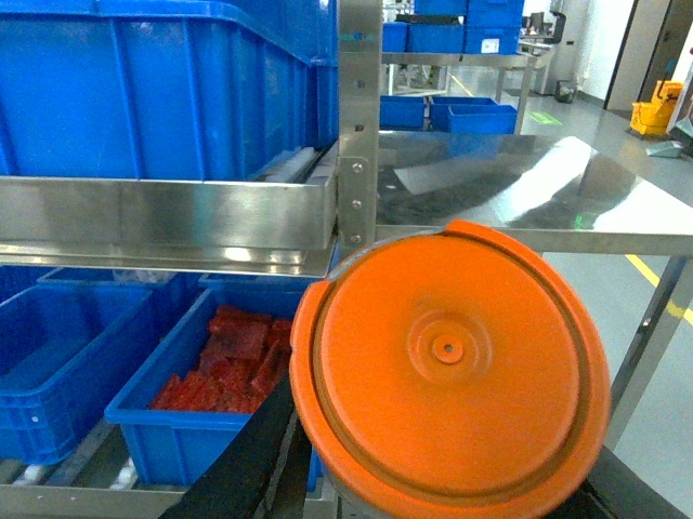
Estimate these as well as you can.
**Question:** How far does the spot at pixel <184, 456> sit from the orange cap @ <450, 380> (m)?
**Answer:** That's roughly 0.773 m.

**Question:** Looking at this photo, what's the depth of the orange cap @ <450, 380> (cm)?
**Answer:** About 6.5 cm.

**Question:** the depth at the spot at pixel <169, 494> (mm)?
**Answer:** Roughly 715 mm from the viewpoint.

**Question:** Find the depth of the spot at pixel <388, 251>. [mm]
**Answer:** Estimated at 70 mm.

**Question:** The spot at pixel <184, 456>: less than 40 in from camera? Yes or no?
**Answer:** yes

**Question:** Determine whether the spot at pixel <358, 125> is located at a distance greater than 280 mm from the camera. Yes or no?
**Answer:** yes

